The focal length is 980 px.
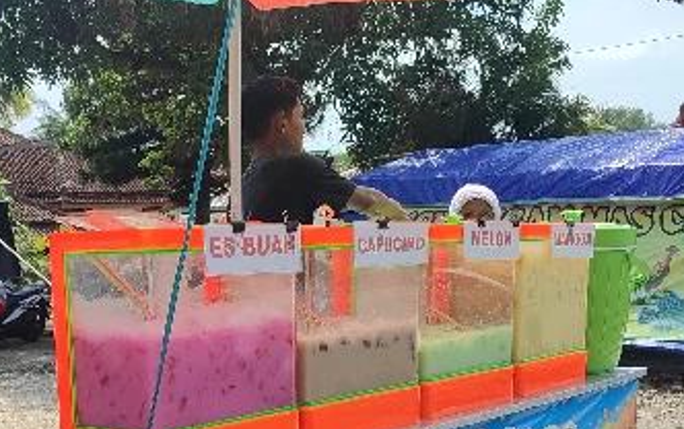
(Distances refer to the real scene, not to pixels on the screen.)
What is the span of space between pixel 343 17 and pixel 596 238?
12948mm

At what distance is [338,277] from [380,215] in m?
0.69

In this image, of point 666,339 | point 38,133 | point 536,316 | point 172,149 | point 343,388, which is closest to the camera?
point 343,388

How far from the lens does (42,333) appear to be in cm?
1467

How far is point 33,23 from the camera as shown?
17.1 metres

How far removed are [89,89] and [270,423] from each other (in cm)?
1728

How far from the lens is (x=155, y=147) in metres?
18.0

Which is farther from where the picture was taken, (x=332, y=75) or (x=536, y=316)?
(x=332, y=75)

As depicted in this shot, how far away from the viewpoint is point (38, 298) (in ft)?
46.3

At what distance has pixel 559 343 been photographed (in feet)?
12.0

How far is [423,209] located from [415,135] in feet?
18.9

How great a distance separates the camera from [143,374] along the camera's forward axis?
7.40 ft

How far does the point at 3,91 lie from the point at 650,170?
13.9 meters

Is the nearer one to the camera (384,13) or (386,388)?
(386,388)

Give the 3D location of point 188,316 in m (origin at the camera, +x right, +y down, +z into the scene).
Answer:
(-0.37, 0.24, 2.32)

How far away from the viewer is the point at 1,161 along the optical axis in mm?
30690

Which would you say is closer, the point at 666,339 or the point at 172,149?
the point at 666,339

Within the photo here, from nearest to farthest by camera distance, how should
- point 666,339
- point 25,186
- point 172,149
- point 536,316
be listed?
1. point 536,316
2. point 666,339
3. point 172,149
4. point 25,186

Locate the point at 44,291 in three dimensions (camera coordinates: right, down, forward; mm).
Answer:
(-4434, 1146, 14319)

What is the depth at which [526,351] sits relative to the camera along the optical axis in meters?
3.46

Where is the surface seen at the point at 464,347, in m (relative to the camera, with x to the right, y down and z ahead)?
(0.40, 0.43, 3.18)

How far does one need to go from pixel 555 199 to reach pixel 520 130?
7.54m

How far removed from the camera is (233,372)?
8.02 ft
